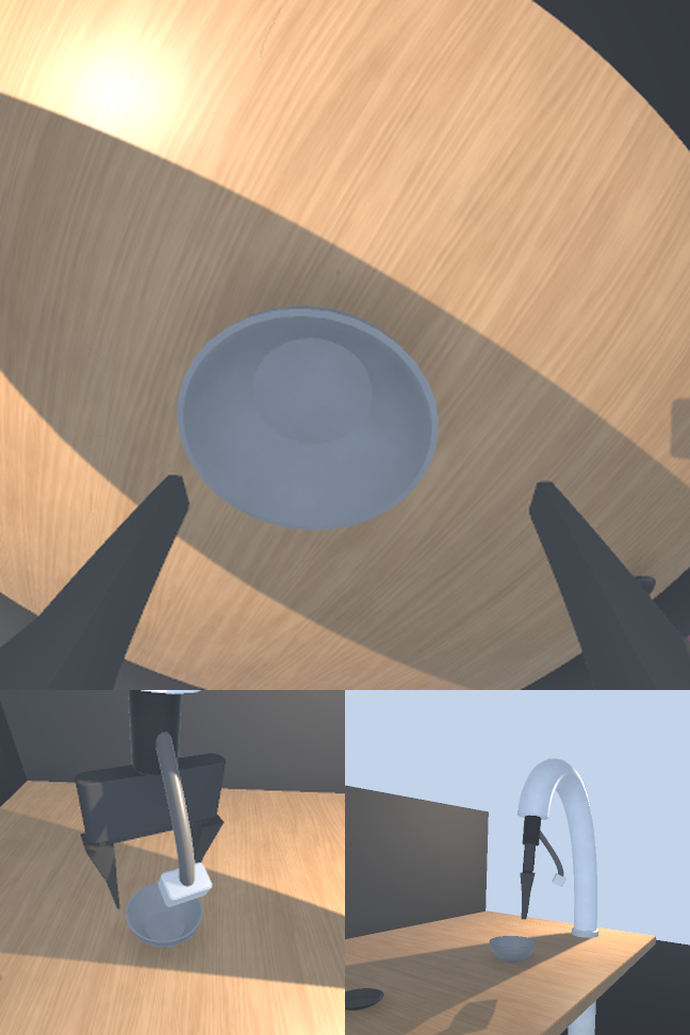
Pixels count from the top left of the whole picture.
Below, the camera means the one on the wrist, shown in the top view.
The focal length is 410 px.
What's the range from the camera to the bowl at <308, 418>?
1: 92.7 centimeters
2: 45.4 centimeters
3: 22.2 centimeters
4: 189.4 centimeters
3: 22.2 centimeters

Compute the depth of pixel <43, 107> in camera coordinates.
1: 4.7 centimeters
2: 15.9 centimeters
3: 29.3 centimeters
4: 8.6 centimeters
2: 15.9 centimeters

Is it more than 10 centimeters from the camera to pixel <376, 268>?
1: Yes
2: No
1: Yes

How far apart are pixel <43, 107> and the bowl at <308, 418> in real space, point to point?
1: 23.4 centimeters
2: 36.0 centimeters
1: 23.4 centimeters

